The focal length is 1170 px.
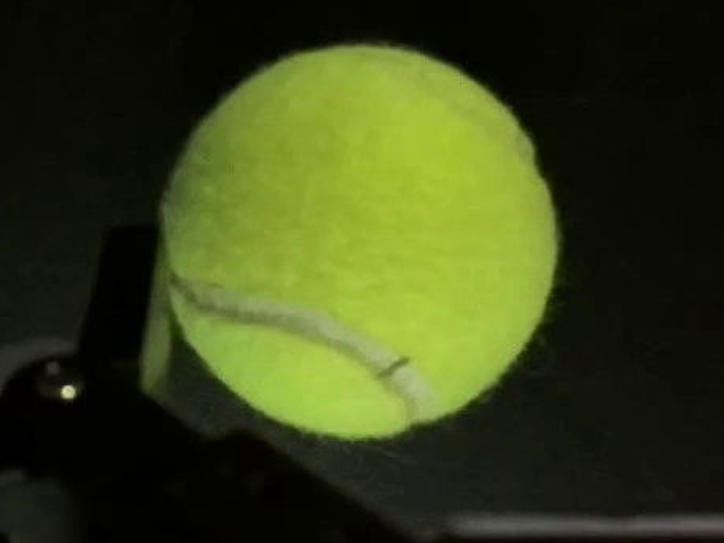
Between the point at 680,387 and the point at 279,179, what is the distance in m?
0.122

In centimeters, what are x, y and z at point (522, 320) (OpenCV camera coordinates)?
(2.6, 0.8, 19.6)

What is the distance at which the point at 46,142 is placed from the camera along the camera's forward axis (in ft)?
0.759

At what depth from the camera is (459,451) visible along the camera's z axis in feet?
0.857

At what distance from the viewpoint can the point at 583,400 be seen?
0.261 meters

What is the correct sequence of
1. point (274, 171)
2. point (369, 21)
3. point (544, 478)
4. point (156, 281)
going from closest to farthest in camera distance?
point (156, 281) < point (274, 171) < point (369, 21) < point (544, 478)

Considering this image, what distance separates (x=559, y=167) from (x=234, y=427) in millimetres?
88

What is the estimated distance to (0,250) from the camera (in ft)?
0.776

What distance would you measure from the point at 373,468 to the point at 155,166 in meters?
0.082

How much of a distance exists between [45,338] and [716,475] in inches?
5.88

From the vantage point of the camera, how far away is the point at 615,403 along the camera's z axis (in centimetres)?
26.2

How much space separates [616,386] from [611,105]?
0.061 m

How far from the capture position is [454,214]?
181 millimetres

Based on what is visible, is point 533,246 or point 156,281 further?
point 533,246

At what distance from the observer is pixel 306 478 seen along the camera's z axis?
3.76 inches

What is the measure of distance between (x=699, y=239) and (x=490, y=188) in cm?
8.4

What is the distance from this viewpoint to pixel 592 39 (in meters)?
0.238

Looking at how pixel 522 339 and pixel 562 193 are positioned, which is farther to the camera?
pixel 562 193

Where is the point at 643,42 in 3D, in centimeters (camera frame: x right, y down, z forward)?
(5.7, -4.7, 24.0)

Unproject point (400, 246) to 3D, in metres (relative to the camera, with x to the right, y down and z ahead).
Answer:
(0.006, -0.004, 0.178)

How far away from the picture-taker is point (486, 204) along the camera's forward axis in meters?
0.185

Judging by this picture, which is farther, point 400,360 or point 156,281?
point 400,360

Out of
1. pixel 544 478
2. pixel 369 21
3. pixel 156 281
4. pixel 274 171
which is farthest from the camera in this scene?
pixel 544 478
